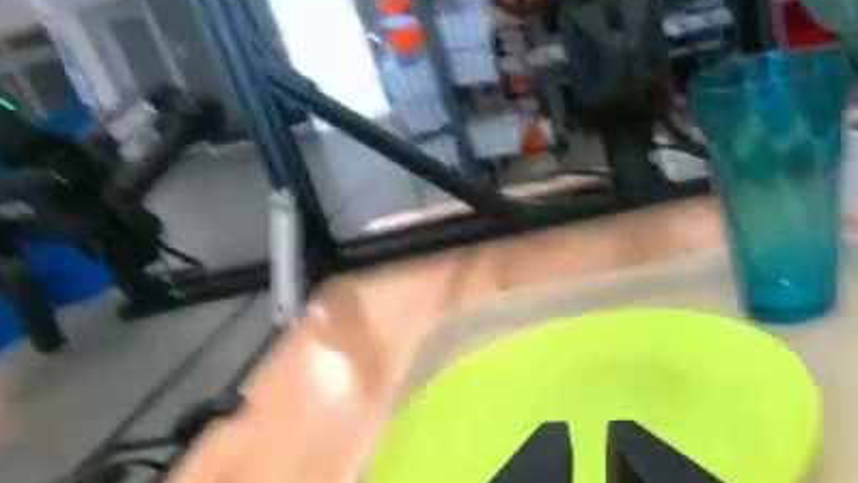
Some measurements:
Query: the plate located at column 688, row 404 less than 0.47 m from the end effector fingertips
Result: Yes
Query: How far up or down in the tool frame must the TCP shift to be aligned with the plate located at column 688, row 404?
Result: Down by 0.113 m
